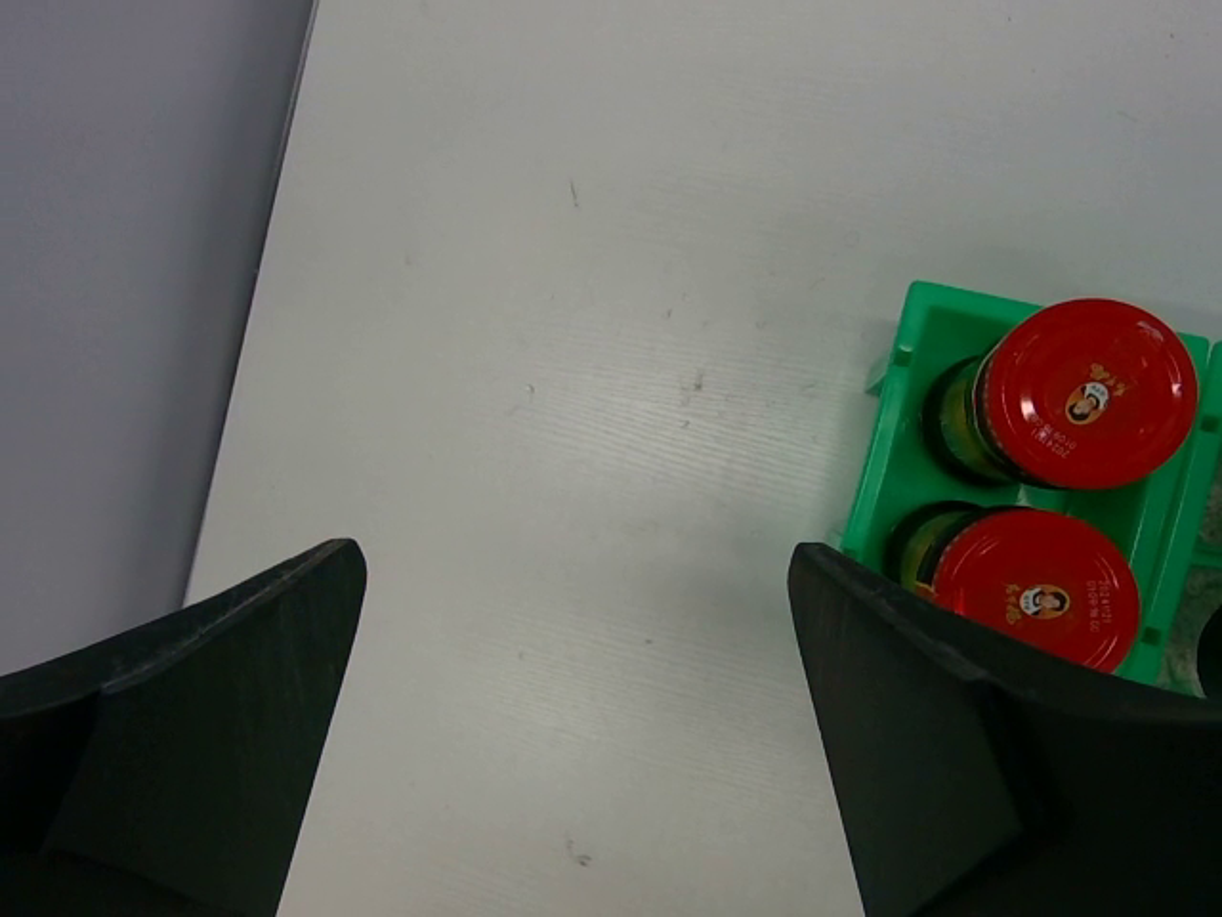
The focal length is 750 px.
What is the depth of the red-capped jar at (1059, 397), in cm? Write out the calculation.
True size ≈ 6.3 cm
Opposite edges: (1059, 304), (1059, 488)
Size in the image = 488 - 304 = 184 px
Distance from the camera = focal length * true size / size in the image = 750 * 6.3 / 184 = 25.7 cm
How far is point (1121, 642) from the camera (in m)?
0.25
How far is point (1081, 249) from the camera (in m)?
0.38
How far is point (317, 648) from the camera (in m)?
0.13
